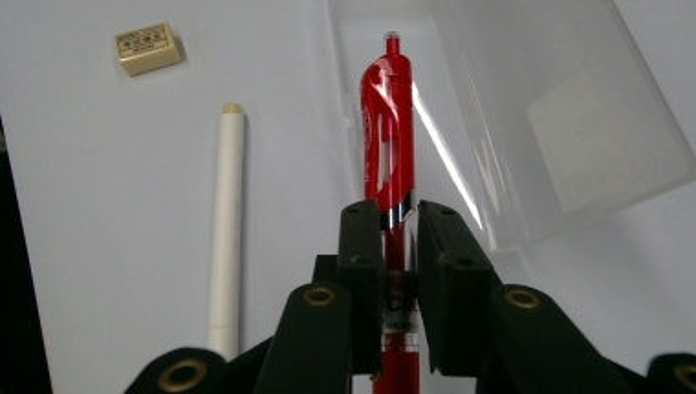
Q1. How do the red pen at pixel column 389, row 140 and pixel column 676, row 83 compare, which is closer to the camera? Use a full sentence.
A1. Looking at the red pen at pixel column 389, row 140 and pixel column 676, row 83, what sits nearer the lens is the red pen at pixel column 389, row 140.

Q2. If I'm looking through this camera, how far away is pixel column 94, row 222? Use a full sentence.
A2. The z-distance from the camera to pixel column 94, row 222 is 205 mm.

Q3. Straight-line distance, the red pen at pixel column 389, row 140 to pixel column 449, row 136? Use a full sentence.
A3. The segment joining the red pen at pixel column 389, row 140 and pixel column 449, row 136 has a length of 142 mm.

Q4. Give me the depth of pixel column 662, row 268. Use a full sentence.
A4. The z-distance from the camera to pixel column 662, row 268 is 192 mm.

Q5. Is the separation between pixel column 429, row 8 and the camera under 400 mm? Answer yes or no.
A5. yes

